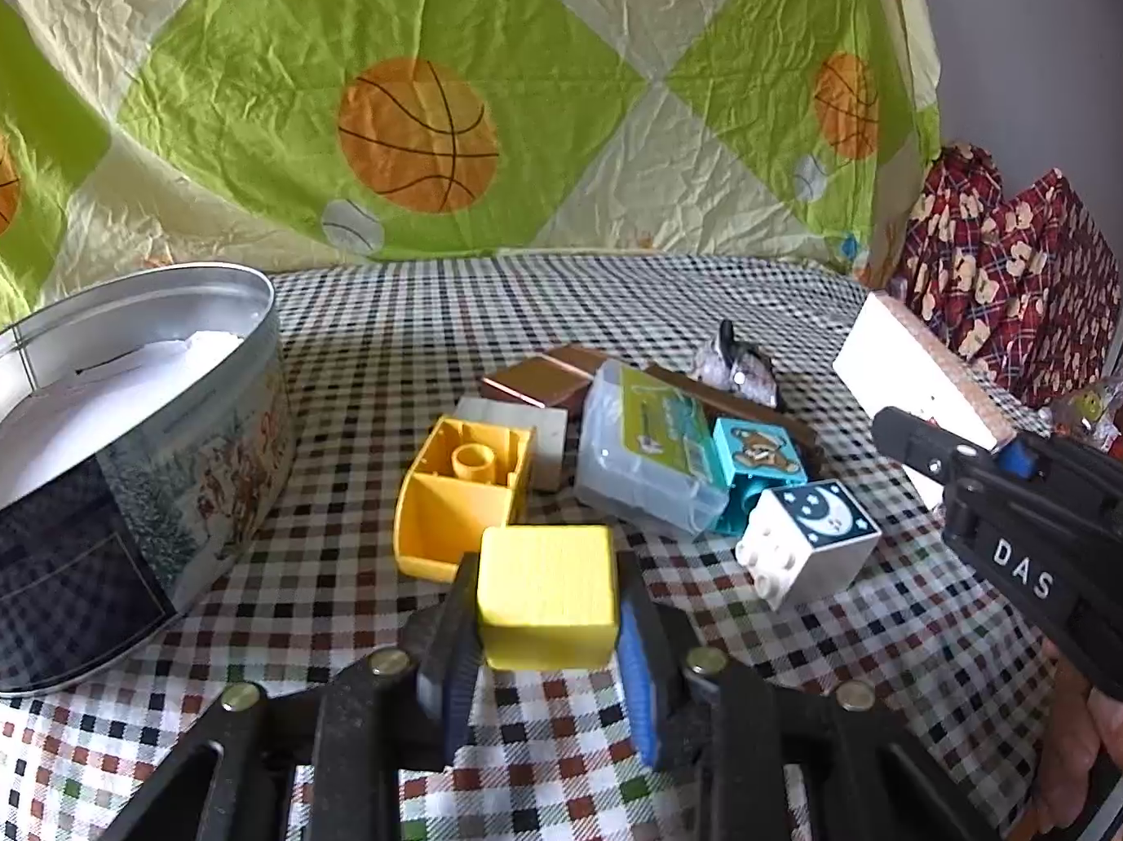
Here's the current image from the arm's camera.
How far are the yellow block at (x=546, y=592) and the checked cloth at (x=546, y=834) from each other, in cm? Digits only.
6.4
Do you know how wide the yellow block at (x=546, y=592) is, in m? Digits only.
0.028
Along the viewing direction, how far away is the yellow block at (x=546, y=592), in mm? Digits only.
99
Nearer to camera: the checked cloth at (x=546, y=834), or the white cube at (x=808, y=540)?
checked cloth
